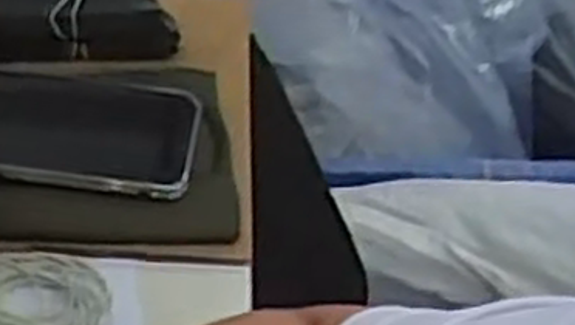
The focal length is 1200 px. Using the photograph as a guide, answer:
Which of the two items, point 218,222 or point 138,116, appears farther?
point 138,116

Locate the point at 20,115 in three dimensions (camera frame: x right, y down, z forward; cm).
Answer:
(-14.9, -2.7, 66.4)

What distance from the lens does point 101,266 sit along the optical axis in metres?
0.595

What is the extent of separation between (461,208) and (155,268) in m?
0.389

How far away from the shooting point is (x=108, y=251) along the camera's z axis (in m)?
0.602

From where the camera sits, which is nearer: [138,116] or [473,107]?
[138,116]

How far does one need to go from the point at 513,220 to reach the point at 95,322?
45.8cm

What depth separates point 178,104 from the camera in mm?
678

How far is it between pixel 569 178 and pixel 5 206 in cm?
51.4

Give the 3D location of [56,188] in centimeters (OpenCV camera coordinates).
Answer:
(-12.0, 1.3, 61.7)

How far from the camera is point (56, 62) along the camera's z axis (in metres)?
0.702

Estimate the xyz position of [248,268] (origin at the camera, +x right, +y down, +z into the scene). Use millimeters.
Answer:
(-20, 54, 609)

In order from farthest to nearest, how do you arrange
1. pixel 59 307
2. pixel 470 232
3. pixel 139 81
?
1. pixel 470 232
2. pixel 139 81
3. pixel 59 307

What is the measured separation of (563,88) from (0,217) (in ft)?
2.047

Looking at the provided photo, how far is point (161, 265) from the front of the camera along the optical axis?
1.981 ft

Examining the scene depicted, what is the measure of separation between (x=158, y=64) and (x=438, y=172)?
13.02 inches

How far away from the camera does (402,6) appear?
3.051ft

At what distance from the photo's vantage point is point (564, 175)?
0.972 metres

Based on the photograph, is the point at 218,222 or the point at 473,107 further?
the point at 473,107

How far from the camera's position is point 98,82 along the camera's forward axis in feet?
2.188

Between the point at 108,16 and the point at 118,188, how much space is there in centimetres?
12.9

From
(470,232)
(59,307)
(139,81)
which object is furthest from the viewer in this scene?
(470,232)

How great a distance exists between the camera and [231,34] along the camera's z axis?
31.00 inches
